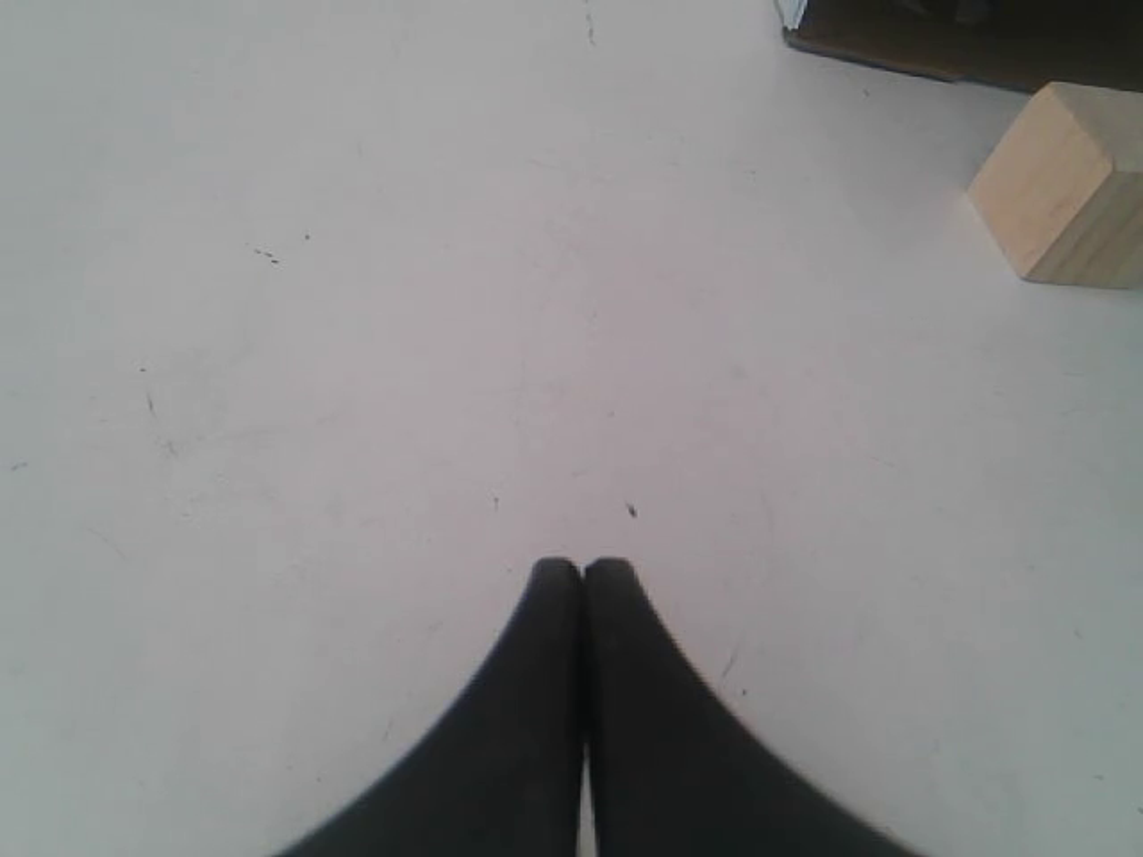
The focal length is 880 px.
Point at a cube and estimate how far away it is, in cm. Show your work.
Position in the image: (1068, 183)
Edges: (1055, 84), (1055, 282)
Apparent size = 282 - 84 = 198 px
Actual size: about 9.4 cm
Distance from the camera = focal length * actual size / apparent size = 880 * 9.4 / 198 = 41.8 cm
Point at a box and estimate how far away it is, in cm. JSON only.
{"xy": [931, 45], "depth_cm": 53.7}
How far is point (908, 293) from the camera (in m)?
0.397
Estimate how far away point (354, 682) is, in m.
0.225
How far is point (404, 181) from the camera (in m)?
0.375
